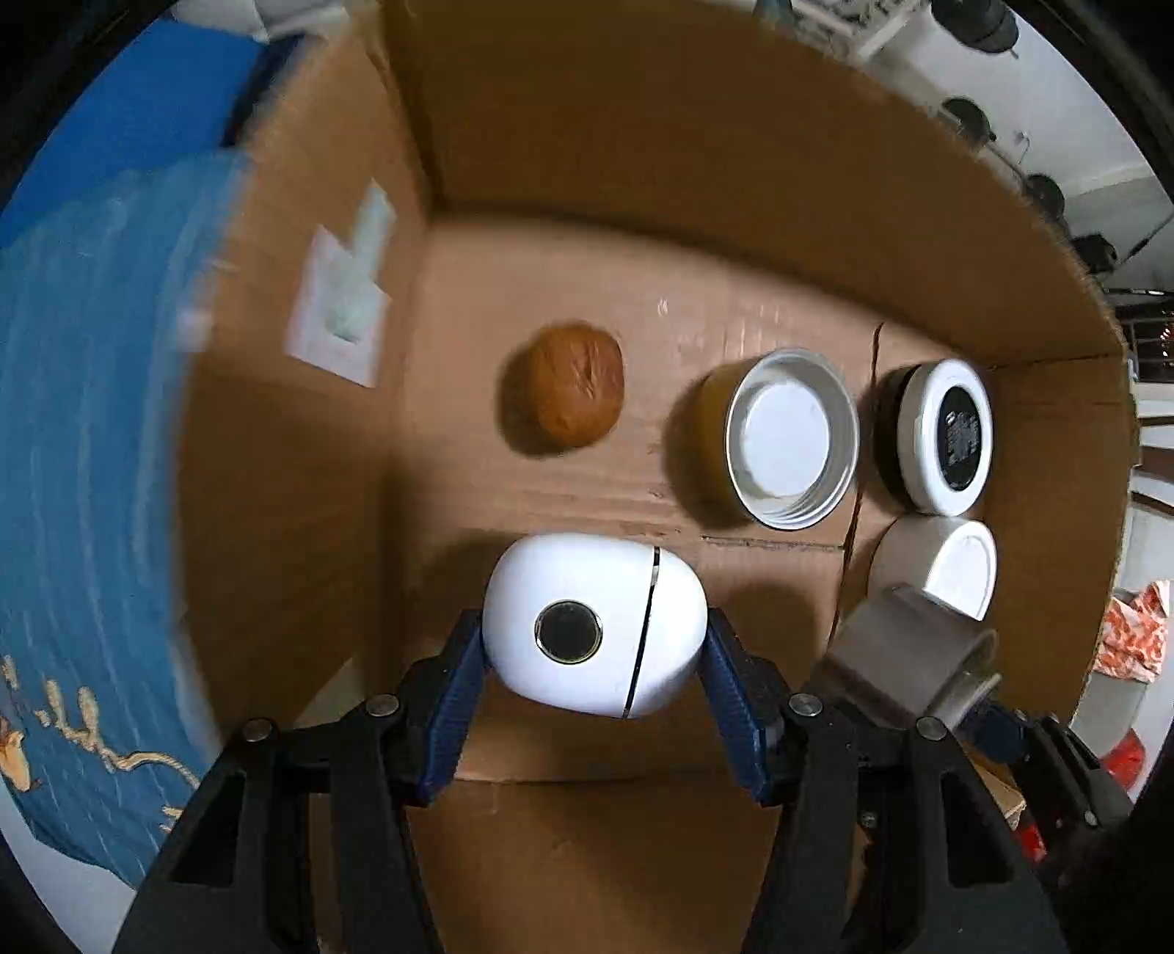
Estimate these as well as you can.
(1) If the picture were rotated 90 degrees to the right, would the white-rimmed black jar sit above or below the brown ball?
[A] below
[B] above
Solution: [A]
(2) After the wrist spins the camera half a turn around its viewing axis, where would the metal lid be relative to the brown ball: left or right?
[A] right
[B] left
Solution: [B]
